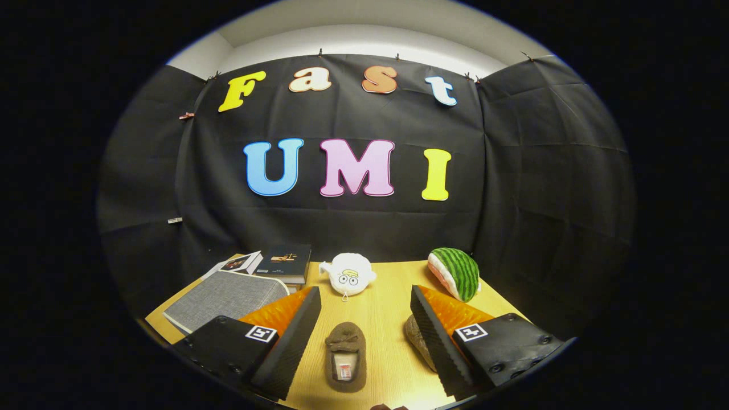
watermelon-slice plush (x, y): (455, 271)
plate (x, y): Not found.
dark book position in the image: (285, 263)
